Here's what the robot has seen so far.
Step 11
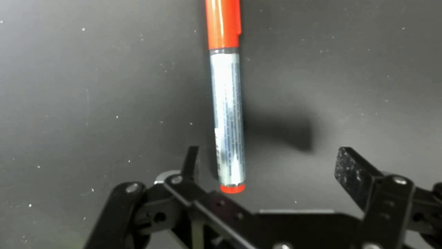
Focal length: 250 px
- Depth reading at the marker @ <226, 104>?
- About 16.1 cm.
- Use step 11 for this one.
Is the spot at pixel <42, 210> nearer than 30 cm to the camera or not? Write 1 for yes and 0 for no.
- 1
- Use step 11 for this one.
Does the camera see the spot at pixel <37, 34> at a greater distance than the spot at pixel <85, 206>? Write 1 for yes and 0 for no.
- 0
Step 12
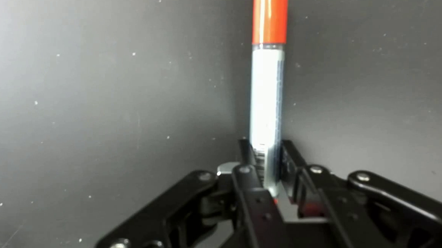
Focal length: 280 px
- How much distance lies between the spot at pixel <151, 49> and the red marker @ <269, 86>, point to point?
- 7.9 cm
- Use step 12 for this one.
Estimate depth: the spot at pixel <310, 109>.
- Depth: 18.3 cm.
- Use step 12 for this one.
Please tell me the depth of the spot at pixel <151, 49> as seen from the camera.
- About 17.6 cm from the camera.
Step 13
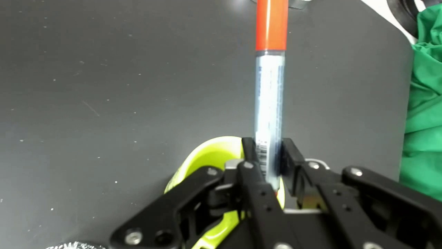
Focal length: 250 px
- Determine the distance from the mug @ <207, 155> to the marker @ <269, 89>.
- Roughly 7.8 cm in a straight line.
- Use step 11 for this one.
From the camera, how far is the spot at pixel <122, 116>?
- It's about 17.1 cm away.
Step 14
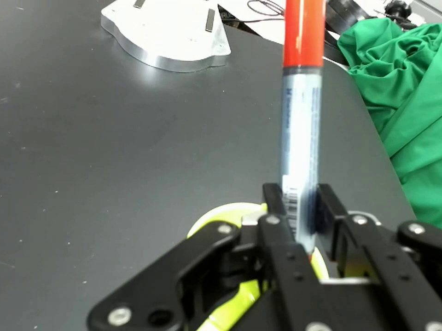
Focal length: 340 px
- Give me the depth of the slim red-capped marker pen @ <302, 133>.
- That's 15.3 cm.
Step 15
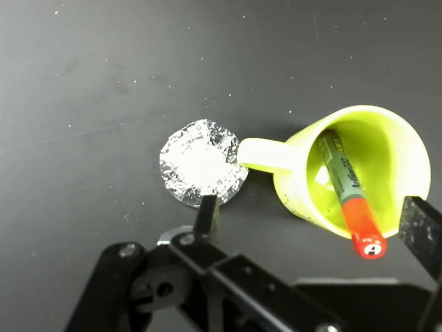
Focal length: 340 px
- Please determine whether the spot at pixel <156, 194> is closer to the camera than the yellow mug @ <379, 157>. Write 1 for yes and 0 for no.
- 0
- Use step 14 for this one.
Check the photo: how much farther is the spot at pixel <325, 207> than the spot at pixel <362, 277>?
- The spot at pixel <325, 207> sits 4.2 cm further back.
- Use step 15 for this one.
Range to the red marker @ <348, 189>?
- It's roughly 21.3 cm from the lens.
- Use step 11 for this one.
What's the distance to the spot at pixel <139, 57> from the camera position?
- I'd say 16.3 cm.
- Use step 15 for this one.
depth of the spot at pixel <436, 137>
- Roughly 30.9 cm.
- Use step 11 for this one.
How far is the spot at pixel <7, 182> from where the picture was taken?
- I'd estimate 17.7 cm.
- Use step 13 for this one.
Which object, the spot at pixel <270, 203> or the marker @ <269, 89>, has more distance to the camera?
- The marker @ <269, 89> is the more distant one.
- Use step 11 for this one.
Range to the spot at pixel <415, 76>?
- About 17.9 cm.
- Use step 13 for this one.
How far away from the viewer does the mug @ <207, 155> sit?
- Its depth is about 20.1 cm.
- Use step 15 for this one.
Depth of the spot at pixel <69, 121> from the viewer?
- Looks like 29.4 cm.
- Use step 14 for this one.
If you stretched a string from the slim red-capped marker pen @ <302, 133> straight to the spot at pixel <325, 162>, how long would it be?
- roughly 29.9 cm
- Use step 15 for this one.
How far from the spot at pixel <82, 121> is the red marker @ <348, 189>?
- Roughly 22.1 cm.
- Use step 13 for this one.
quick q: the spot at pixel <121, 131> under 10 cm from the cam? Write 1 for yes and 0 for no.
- 0
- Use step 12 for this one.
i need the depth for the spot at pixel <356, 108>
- Somewhere near 18.4 cm.
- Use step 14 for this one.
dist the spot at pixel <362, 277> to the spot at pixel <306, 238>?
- 5.6 cm or so.
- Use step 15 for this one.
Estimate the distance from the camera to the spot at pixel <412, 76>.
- Approximately 31.0 cm.
